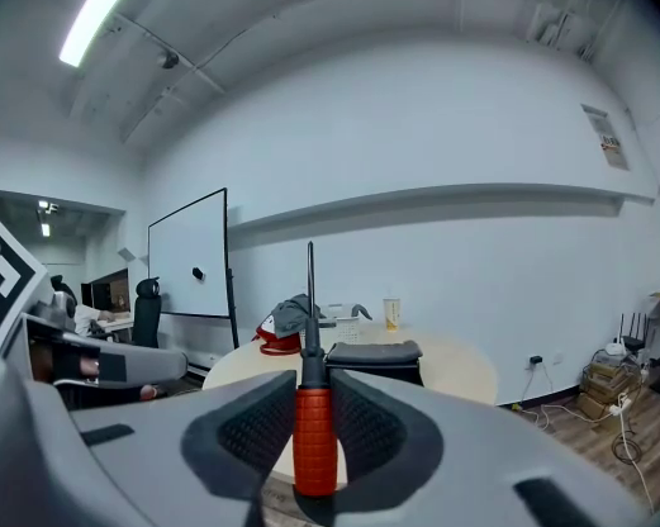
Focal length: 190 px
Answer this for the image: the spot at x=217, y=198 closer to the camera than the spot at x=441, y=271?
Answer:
no
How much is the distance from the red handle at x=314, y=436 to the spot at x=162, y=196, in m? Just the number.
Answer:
2.66
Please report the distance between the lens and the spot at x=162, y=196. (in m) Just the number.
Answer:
1.70
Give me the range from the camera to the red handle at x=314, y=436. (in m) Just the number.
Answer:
0.09
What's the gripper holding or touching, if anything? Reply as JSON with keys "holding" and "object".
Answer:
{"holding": true, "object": "screwdriver"}
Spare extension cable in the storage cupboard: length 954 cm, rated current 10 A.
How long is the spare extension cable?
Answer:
954 cm
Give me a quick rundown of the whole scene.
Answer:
An indoor room with pale walls, seen through a wide-angle lens, with a round table in front of the gripper holding a white basket, a cup and some bags or cloth. A whiteboard on a stand and a black office chair are on the left. Boxes, cables and a device with several antennas are in the right corner.
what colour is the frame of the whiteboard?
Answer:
The whiteboard's frame is black.
